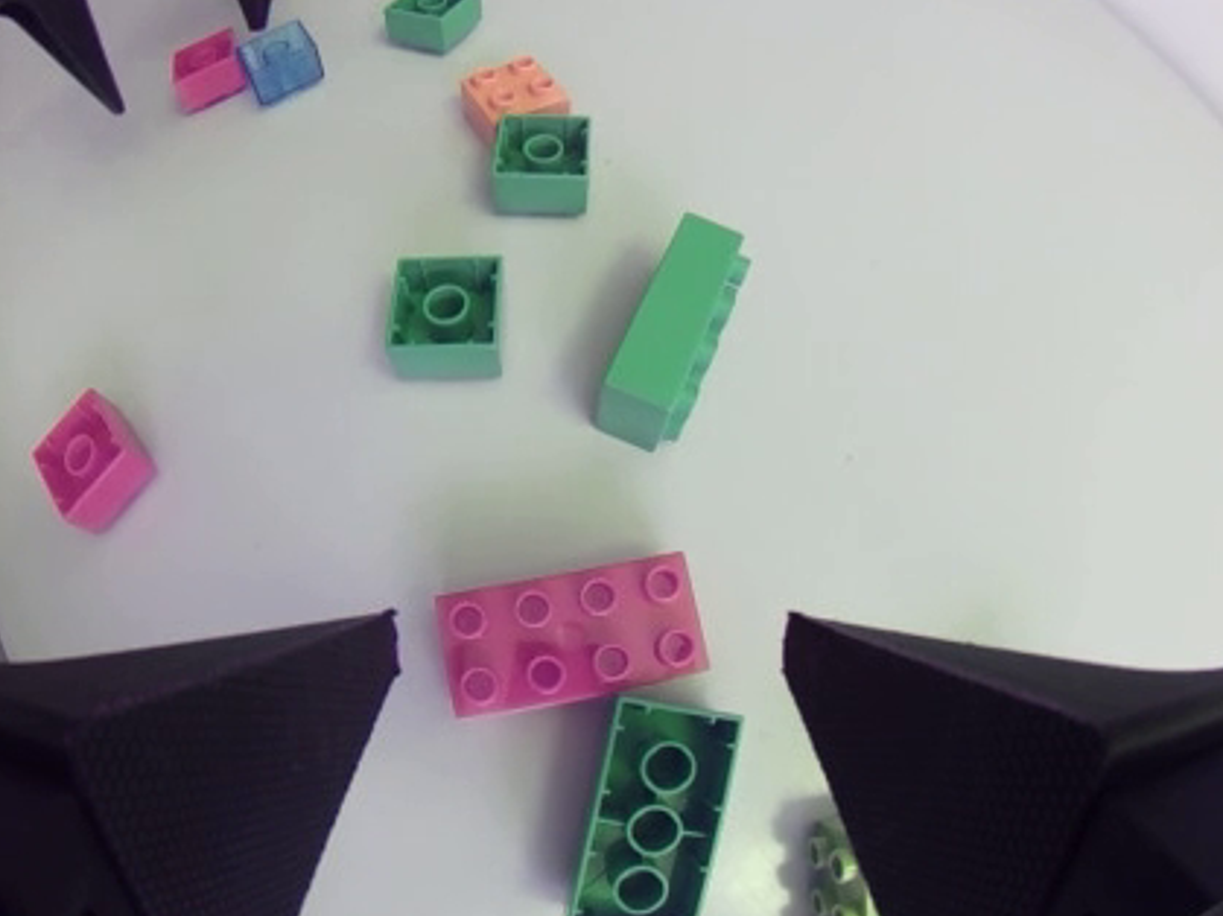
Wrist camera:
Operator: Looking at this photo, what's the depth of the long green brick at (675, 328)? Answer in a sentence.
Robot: Seen from the camera, the long green brick at (675, 328) lies at a depth of 171 millimeters.
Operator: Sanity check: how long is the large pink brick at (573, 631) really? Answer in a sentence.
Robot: The longest measurement of the large pink brick at (573, 631) is around 63 millimeters.
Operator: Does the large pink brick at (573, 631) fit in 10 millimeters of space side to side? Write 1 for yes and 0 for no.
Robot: 0
